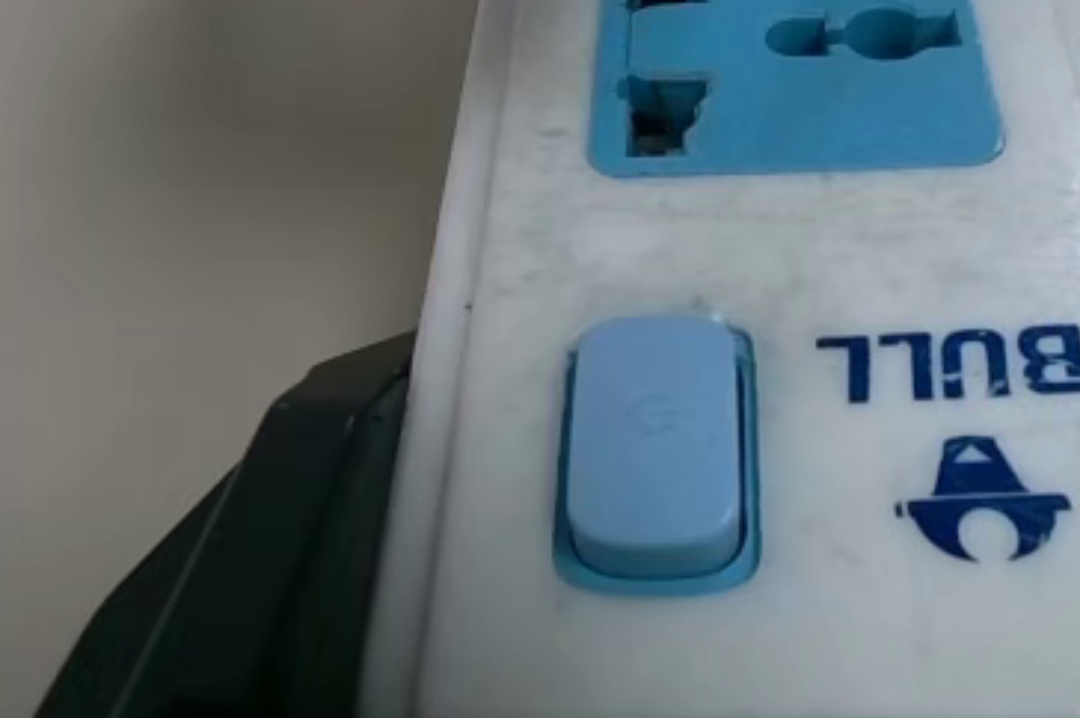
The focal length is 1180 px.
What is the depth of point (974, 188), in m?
0.087
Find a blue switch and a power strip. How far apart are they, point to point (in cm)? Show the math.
Blue switch: pixel (657, 514), depth ≈ 6.9 cm
Power strip: pixel (808, 262), depth ≈ 8.4 cm
Difference across the image ≈ 1.8 cm
Depth difference = 8.4 - 6.9 = 1.5 cm
Distance = √(difference across the image² + depth difference²) = √(1.8² + 1.5²) = 2.3 cm
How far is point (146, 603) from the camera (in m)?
0.065
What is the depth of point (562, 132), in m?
0.093
